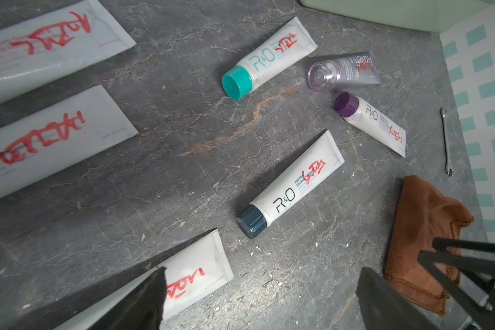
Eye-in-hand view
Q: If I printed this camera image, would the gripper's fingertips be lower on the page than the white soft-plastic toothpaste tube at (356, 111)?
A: Yes.
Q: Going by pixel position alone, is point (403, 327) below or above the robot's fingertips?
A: Below.
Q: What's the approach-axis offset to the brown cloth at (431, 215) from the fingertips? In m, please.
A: Approx. 0.198 metres.
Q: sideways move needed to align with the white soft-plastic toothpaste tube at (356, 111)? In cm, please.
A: 13.3 centimetres to the right.
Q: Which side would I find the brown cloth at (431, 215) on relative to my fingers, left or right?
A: Right.
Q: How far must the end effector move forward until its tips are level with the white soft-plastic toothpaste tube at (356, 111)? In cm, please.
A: Approx. 21.2 centimetres.
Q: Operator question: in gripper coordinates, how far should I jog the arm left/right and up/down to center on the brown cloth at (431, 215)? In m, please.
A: 0.286 metres to the right, then 0.118 metres down.
